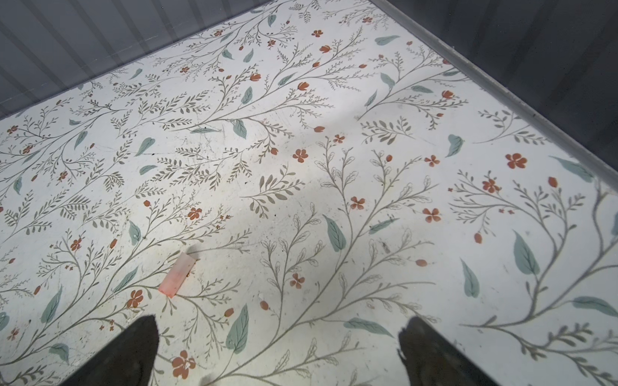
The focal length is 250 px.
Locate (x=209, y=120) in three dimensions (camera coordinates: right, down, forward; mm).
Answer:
(-132, -89, 315)

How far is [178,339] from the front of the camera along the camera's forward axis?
0.659 feet

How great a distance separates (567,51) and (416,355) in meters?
0.340

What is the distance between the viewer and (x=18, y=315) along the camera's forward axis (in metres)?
0.218

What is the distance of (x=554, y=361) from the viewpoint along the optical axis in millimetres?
182

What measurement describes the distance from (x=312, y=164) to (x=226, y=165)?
98 millimetres

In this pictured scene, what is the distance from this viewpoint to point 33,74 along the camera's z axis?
15.09 inches

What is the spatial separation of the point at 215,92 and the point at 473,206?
326 mm

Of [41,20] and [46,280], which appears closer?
[46,280]

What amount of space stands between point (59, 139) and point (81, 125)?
3.6 cm

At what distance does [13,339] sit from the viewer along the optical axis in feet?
0.684

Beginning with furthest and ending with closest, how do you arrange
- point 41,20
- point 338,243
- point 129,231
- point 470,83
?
point 41,20 → point 470,83 → point 129,231 → point 338,243

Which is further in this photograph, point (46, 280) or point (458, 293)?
point (46, 280)

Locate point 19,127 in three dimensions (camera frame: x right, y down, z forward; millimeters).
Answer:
(-472, -101, 354)

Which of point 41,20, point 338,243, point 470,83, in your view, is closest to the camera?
point 338,243

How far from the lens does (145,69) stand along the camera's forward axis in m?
0.387

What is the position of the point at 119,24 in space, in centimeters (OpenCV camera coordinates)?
(-32.8, -27.3, 39.2)

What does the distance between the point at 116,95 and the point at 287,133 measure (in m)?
0.298

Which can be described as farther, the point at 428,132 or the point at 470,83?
the point at 470,83

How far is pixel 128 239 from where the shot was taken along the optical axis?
0.247m

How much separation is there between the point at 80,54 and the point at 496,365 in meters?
0.659

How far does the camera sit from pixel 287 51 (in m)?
0.365

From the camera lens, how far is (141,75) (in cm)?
38.1
